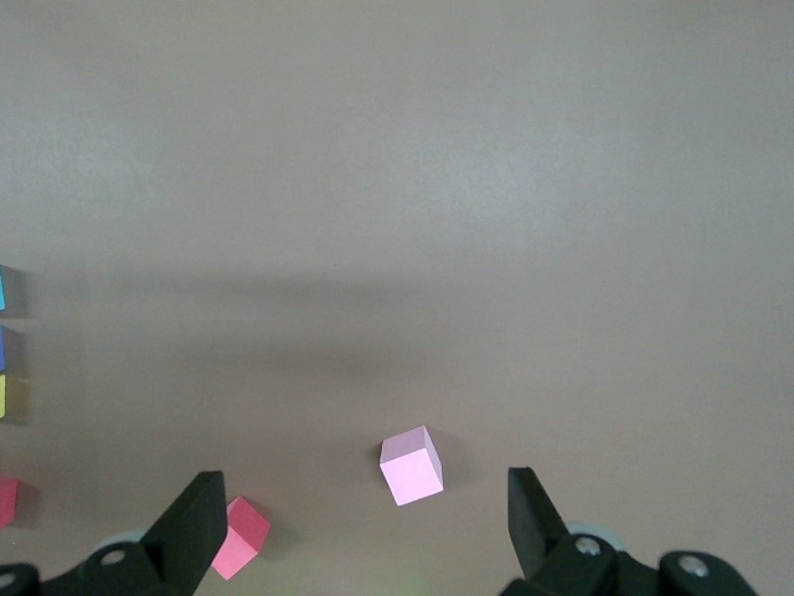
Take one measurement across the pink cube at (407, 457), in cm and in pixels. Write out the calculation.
Physical size ≈ 8.2 cm
Edge pixels: (398, 434), (423, 497)
Size in pixels = √((423 - 398)² + (497 - 434)²) = 68 px
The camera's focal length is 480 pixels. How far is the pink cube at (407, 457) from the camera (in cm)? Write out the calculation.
Distance from the camera = focal length · physical size / size in pixels = 480 · 8.2 / 68 = 57.9 cm
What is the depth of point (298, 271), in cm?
60.0
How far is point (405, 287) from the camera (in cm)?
59.9
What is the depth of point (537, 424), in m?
0.624
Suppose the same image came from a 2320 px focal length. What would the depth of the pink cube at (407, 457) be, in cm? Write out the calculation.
Distance from the camera = focal length · physical size / size in pixels = 2320 · 8.2 / 68 = 279.8 cm
